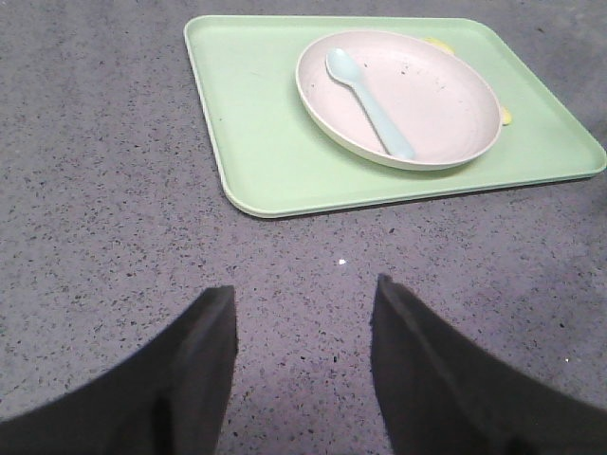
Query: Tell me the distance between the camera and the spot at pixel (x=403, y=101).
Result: about 46.5 centimetres
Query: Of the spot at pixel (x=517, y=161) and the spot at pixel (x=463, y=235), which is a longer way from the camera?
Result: the spot at pixel (x=517, y=161)
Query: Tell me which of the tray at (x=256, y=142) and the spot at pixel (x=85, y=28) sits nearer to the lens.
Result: the tray at (x=256, y=142)
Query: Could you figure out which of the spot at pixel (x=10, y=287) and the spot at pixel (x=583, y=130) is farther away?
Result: the spot at pixel (x=583, y=130)
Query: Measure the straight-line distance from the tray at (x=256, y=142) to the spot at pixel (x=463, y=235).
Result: about 18.7 centimetres
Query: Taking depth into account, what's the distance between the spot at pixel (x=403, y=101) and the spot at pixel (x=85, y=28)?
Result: about 32.0 centimetres
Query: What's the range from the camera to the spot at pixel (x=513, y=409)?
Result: about 6.6 centimetres
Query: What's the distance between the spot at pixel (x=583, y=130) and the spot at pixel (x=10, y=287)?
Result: about 51.6 centimetres
